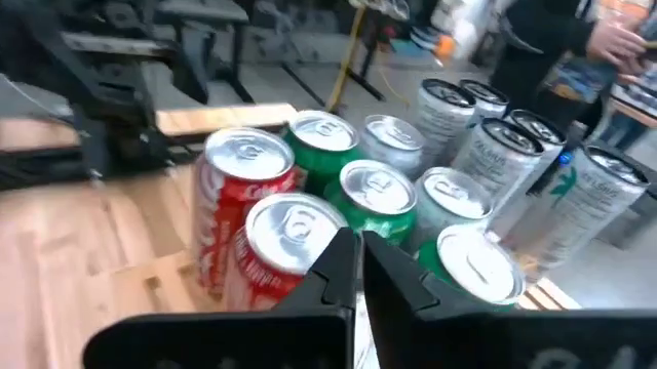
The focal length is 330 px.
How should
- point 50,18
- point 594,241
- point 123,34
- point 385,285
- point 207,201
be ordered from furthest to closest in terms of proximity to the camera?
point 594,241
point 123,34
point 50,18
point 207,201
point 385,285

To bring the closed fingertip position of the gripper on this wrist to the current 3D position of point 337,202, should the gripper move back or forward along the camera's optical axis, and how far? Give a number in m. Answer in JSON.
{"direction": "forward", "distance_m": 0.100}

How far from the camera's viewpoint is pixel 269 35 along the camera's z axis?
3.192 metres

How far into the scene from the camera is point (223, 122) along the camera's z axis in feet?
2.403

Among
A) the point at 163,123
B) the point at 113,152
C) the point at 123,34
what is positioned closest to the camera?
the point at 123,34

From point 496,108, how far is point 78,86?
0.352m

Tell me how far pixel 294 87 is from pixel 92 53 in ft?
8.842

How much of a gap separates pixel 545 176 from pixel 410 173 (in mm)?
148

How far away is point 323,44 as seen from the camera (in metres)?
3.391

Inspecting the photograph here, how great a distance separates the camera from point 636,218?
241.2cm

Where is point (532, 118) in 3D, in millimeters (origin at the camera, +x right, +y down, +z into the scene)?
(189, -64, 317)

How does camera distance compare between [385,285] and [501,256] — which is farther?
[501,256]

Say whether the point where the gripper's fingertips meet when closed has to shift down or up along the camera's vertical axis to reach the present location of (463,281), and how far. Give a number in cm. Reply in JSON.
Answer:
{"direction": "down", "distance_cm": 3.3}

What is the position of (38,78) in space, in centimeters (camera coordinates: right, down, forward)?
(-22.3, -8.0, 24.7)

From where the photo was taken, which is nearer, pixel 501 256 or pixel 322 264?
pixel 322 264

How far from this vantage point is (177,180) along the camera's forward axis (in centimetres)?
56.9

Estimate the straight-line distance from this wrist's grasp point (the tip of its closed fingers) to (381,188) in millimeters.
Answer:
111

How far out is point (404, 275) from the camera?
73 millimetres

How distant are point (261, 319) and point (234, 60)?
2806mm

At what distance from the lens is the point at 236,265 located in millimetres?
165

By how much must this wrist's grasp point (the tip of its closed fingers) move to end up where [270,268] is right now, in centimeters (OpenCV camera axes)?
(-4.0, 2.0, 4.3)

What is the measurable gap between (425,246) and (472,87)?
213 millimetres

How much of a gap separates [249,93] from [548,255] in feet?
8.277

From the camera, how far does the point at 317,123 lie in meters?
0.261

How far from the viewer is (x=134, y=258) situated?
44.2cm

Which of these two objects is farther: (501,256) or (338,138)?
(338,138)

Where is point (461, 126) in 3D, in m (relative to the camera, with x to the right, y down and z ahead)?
(0.111, -0.051, 0.292)
